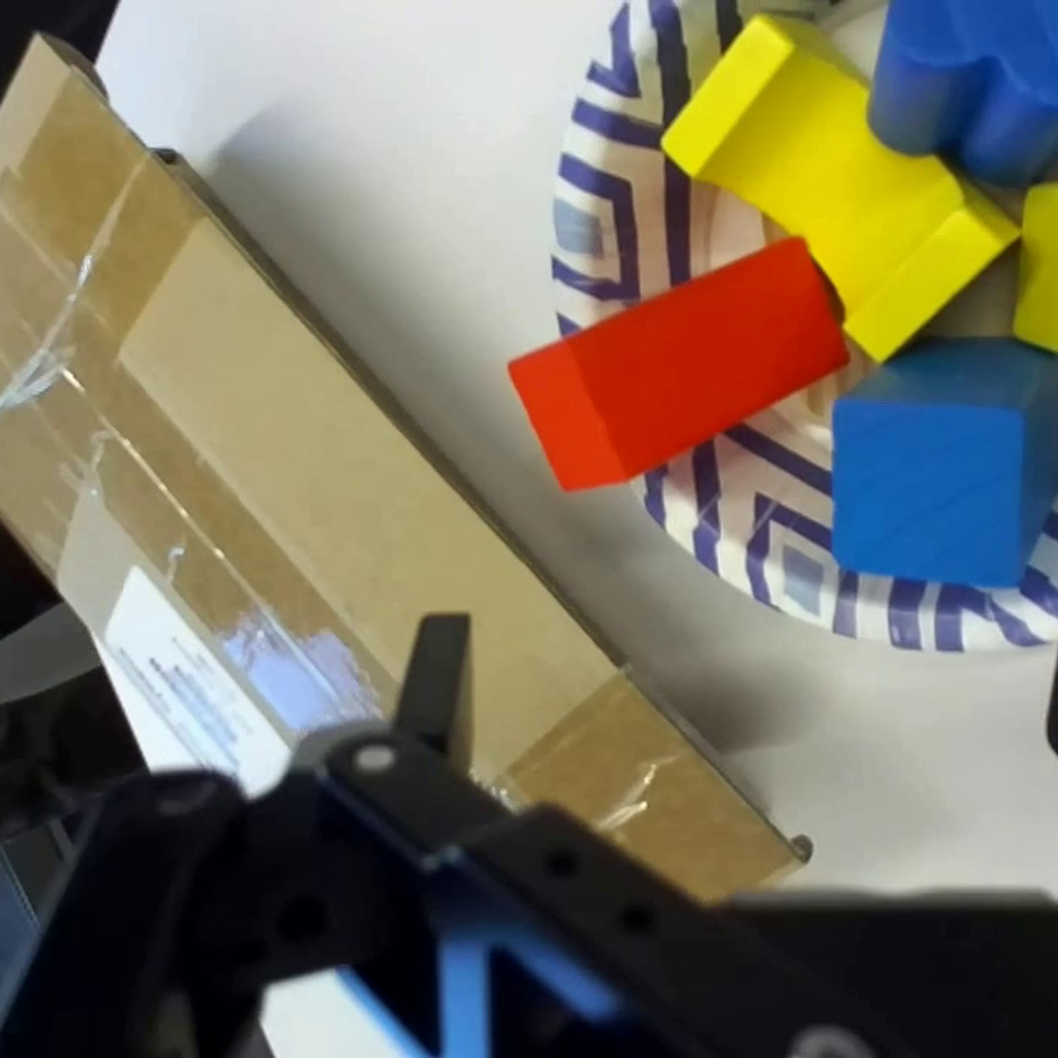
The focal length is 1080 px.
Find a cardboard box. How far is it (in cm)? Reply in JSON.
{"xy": [216, 482], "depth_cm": 26.3}
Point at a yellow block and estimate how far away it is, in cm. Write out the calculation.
Pixel: (902, 229)
Edge pixels: (717, 66), (951, 298)
Apparent size = √((951 − 717)² + (298 − 66)²) = 330 px
Physical size ≈ 5.8 cm
Depth = focal length × physical size ÷ apparent size = 1080 × 5.8 ÷ 330 = 19.0 cm
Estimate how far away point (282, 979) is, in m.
0.116
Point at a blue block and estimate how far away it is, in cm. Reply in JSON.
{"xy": [954, 416], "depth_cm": 16.4}
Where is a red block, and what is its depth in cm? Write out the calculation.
Pixel: (667, 372)
Edge pixels: (536, 435), (834, 301)
Apparent size = √((834 − 536)² + (435 − 301)²) = 327 px
Physical size ≈ 6.4 cm
Depth = focal length × physical size ÷ apparent size = 1080 × 6.4 ÷ 327 = 21.1 cm
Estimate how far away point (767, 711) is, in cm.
28.0
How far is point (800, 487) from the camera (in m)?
0.228
